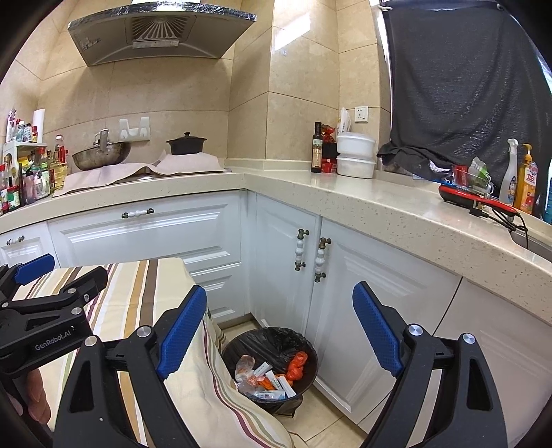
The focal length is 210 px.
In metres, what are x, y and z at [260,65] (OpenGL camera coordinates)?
(-0.089, 0.807, -0.795)

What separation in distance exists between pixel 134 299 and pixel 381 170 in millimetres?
1058

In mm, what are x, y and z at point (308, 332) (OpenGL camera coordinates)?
(95, -323, -623)

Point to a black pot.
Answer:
(186, 143)

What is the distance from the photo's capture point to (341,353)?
500mm

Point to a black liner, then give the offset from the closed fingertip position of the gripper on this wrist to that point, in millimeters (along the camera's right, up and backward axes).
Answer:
[272,345], offset (-22, -333, -489)

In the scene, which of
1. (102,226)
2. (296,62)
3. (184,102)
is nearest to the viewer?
(102,226)

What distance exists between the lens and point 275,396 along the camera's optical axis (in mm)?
448

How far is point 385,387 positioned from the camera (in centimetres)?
37.0

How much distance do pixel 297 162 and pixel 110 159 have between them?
85.5 cm

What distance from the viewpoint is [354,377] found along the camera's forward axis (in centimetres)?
46.2

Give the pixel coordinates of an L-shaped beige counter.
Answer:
(362,192)

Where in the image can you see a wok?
(99,156)

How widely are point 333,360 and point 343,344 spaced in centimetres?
9.6

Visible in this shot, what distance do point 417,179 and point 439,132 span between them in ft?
0.84

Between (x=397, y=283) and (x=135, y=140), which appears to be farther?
(x=135, y=140)

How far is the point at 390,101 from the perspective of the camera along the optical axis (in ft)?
2.75

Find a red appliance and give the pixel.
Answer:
(473, 200)

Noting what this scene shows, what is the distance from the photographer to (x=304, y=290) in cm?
60.7

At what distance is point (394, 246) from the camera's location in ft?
1.12

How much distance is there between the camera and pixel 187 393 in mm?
206

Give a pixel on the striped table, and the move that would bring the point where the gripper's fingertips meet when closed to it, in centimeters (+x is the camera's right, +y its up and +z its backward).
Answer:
(138, 295), offset (-31.6, -10.8, -25.8)

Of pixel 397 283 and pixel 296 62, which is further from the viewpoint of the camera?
pixel 296 62
